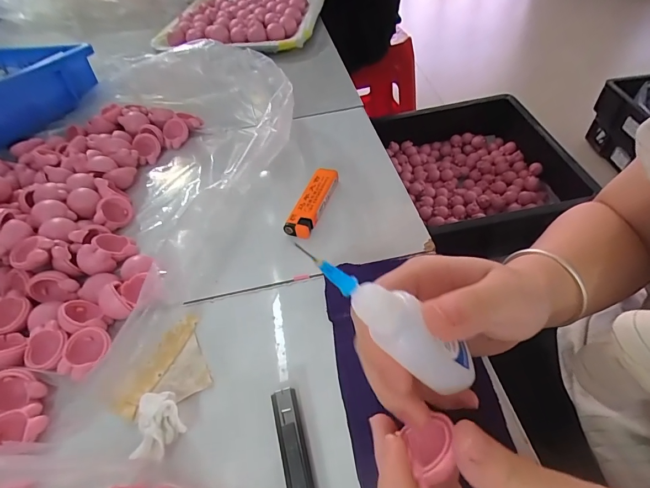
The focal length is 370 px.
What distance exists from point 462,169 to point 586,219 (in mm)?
639

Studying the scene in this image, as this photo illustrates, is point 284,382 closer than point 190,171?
Yes

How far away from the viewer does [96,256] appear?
0.295 meters

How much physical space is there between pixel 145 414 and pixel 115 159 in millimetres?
271

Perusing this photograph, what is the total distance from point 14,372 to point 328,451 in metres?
0.206

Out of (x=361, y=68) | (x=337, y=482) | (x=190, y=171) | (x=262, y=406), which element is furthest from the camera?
(x=361, y=68)

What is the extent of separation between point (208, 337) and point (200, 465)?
8.1 cm

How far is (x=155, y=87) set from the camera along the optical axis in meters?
0.439

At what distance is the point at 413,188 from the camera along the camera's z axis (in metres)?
0.886

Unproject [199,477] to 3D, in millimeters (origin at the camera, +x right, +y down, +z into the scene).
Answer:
(-70, 130, 206)

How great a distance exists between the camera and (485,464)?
13.6 cm

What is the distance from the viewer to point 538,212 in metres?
0.704

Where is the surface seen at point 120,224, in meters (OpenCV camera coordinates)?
(-0.188, -0.018, 0.343)

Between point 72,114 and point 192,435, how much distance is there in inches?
17.13

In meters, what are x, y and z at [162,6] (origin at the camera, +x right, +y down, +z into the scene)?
(-0.335, -0.489, 0.767)

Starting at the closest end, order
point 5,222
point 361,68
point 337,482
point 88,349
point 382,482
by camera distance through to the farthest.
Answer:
point 382,482
point 337,482
point 88,349
point 5,222
point 361,68

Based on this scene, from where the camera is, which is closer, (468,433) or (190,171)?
(468,433)

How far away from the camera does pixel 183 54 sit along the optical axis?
0.400 m

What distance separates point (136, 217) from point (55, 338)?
13.6 centimetres

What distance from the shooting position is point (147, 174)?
15.74 inches

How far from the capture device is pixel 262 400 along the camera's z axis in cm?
22.9

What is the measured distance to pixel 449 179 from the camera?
90.6 cm
